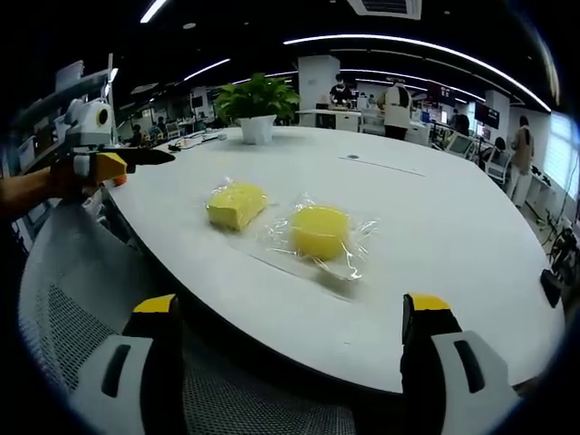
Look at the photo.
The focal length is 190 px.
the spot at column 408, row 271 z distance from camera: 21.0 centimeters
the spot at column 262, row 101/the spot at column 420, row 134 farther from lens: The spot at column 420, row 134
the spot at column 343, row 273 distance from viewpoint: 22.1 centimeters
depth reading for the spot at column 321, row 141: 82.0 centimeters
